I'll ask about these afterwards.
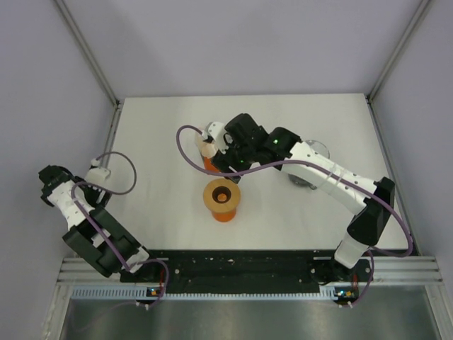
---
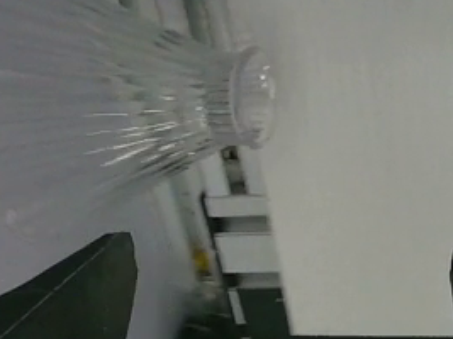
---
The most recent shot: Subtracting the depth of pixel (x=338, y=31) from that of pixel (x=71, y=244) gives 51 mm.
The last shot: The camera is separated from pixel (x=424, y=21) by 201 mm.
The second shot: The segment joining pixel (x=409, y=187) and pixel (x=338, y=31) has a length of 62 mm.
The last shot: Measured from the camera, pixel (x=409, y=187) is 231 mm away.
